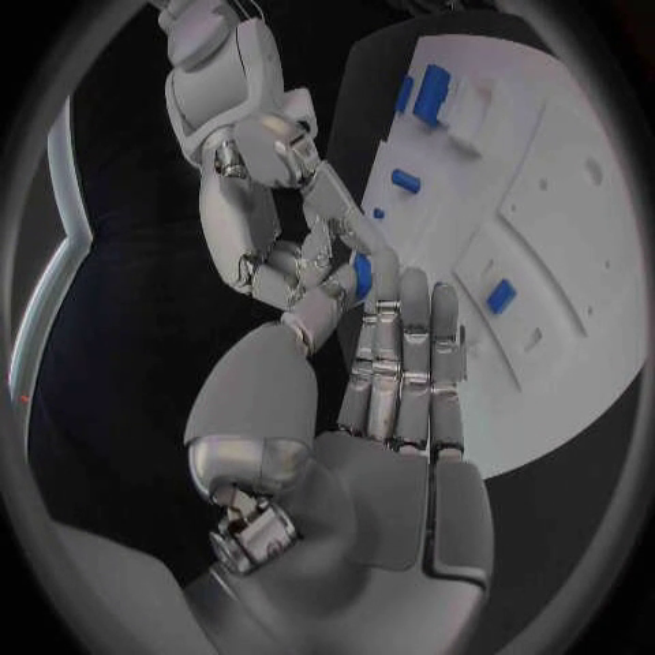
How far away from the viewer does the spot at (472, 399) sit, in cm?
The spot at (472, 399) sits about 15.4 centimetres away.
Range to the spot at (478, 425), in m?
About 0.146 metres.
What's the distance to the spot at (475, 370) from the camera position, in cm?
15.2 centimetres from the camera.
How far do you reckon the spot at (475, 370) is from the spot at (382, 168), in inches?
Around 10.5 inches.
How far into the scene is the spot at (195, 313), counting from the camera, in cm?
Approximately 74.1 centimetres.
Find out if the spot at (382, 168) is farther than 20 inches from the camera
No
